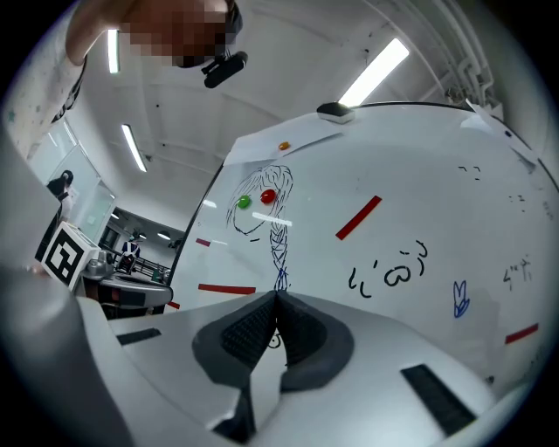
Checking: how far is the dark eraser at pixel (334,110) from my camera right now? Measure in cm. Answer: About 26.6 centimeters.
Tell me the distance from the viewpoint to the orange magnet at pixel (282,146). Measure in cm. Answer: About 30.7 centimeters.
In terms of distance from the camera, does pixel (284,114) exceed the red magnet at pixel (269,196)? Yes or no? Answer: Yes.
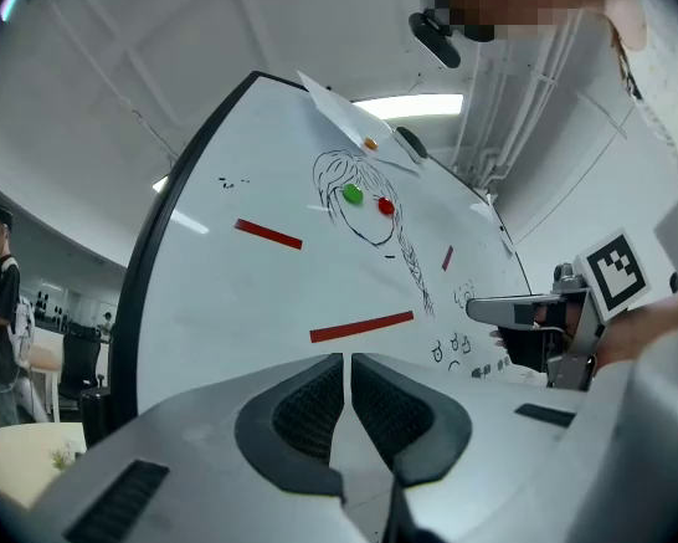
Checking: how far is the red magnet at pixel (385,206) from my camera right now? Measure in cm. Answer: About 26.3 centimeters.
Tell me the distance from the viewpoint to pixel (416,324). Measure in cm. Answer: About 21.1 centimeters.
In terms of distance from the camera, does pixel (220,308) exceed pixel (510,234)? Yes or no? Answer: No.
